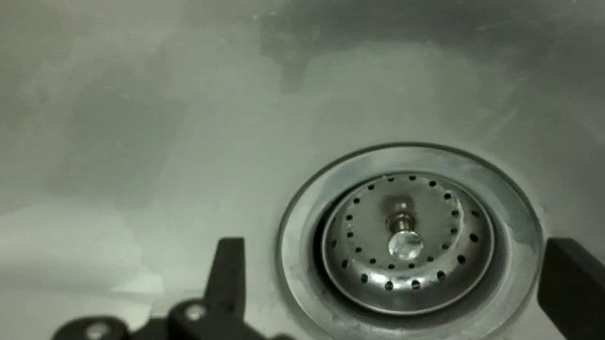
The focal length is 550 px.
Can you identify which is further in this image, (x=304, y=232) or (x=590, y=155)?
(x=304, y=232)

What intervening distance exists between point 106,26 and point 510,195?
0.174 m

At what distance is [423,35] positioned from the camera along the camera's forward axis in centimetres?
20.4

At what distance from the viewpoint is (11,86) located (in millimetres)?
222

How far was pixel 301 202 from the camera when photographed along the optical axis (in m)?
0.237

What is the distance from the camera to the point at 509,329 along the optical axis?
0.258m

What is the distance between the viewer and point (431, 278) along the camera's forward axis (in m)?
0.259

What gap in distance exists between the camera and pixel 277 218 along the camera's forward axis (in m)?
0.241

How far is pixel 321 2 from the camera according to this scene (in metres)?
0.202

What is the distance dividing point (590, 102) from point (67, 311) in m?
0.249

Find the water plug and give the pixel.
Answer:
(407, 285)

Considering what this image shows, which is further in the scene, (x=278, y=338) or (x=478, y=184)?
(x=478, y=184)

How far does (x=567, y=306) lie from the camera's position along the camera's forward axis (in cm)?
14.5

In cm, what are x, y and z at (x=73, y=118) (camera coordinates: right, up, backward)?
(-9.5, 2.1, -22.6)

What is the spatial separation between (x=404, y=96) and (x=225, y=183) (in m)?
0.082

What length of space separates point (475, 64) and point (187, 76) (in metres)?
0.109

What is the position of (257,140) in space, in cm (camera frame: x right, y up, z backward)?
(-1.8, 1.2, -22.5)

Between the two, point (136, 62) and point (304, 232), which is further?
point (304, 232)
